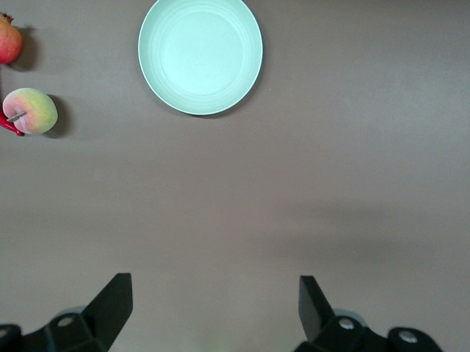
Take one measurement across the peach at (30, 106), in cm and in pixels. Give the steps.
True span ~ 8.0 cm
Edge pixels: (30, 88), (30, 133)
Apparent span = 133 - 88 = 45 px
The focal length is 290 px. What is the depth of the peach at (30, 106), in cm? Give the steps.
Distance from the camera = focal length * true span / apparent span = 290 * 8.0 / 45 = 51.6 cm
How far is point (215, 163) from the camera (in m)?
0.567
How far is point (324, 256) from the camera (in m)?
0.590
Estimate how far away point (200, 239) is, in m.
0.592
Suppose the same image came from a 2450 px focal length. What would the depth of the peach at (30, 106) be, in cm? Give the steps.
Distance from the camera = focal length * true span / apparent span = 2450 * 8.0 / 45 = 435.6 cm
